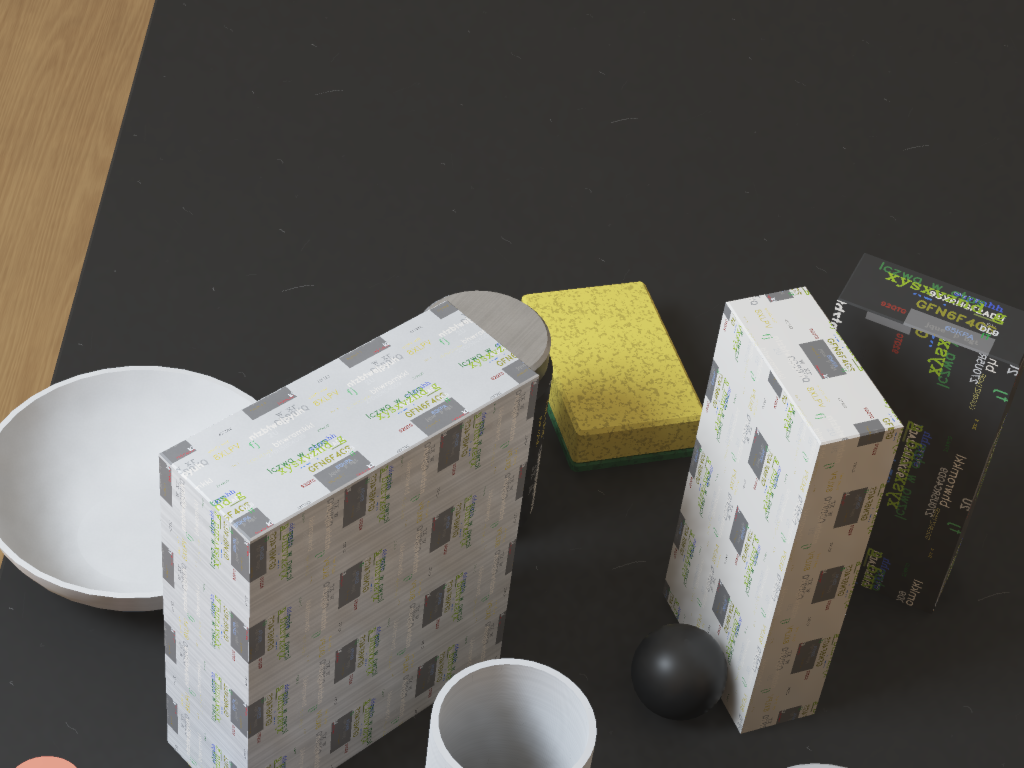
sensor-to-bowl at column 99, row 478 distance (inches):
42.4
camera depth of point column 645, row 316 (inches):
46.0
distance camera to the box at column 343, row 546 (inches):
34.0
